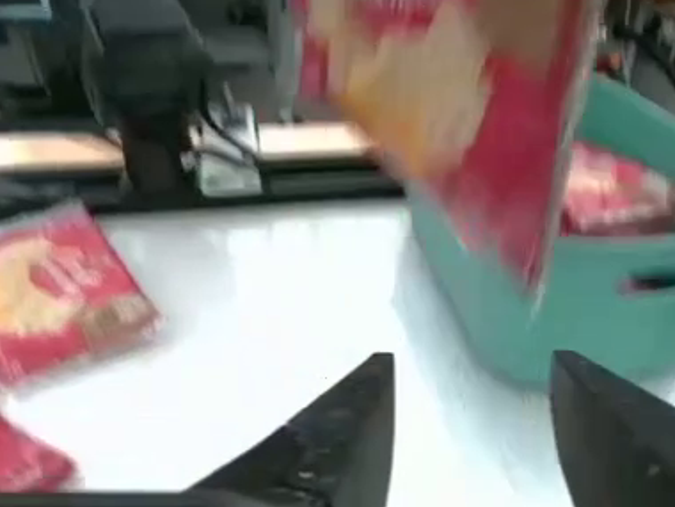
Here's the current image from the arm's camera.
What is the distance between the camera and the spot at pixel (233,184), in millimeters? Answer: 508 millimeters
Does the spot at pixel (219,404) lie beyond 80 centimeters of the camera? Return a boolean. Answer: false
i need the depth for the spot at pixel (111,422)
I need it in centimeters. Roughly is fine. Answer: 32 centimeters
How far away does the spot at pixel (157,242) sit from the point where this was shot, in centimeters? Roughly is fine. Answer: 47 centimeters
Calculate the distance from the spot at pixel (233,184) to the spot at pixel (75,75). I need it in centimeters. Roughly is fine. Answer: 224 centimeters
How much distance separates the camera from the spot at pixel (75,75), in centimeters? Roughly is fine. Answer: 244 centimeters
